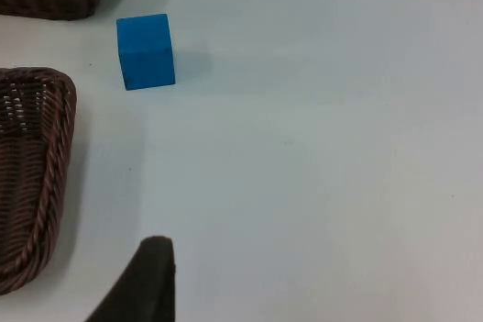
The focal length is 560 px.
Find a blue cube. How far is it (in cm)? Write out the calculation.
Location: (146, 52)
Endpoints: (141, 16), (149, 86)
Size in pixels = sqrt((149 - 141)**2 + (86 - 16)**2) = 70 px
Physical size ~ 6.6 cm
Depth = focal length * physical size / size in pixels = 560 * 6.6 / 70 = 52.8 cm
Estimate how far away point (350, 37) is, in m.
0.571
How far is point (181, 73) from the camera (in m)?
0.547
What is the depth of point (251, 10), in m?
0.606
